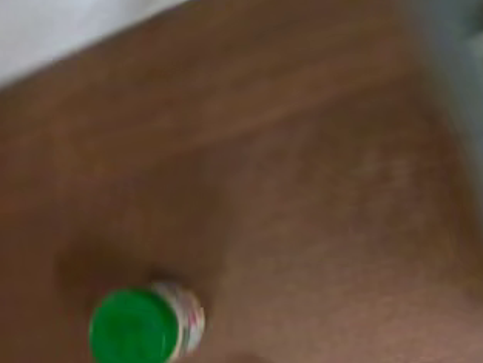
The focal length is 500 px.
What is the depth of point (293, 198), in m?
0.44
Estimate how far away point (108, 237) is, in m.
0.49
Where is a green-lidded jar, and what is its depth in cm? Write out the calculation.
Position in the image: (148, 318)
Endpoints: (89, 342), (204, 320)
Apparent size = √((204 − 89)² + (342 − 320)²) = 117 px
Physical size ≈ 9.6 cm
Distance = focal length × physical size ÷ apparent size = 500 × 9.6 ÷ 117 = 41.0 cm
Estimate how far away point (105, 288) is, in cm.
48.5
